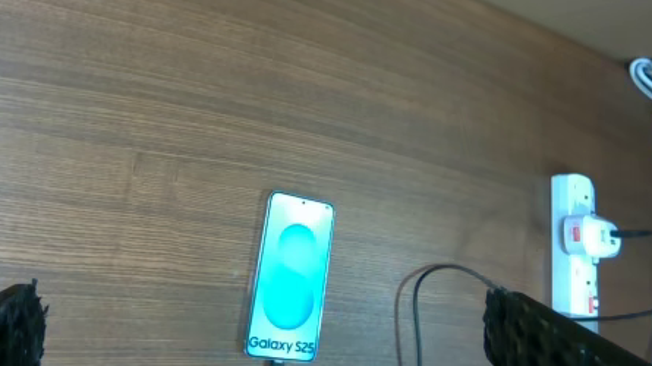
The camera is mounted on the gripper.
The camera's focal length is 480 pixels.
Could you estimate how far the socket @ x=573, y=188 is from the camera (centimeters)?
Roughly 60.3 cm

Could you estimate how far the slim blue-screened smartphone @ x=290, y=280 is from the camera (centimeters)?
Roughly 43.4 cm

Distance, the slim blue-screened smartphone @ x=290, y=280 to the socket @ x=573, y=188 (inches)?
Roughly 16.2 in

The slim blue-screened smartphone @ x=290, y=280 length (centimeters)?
Roughly 14.4 cm

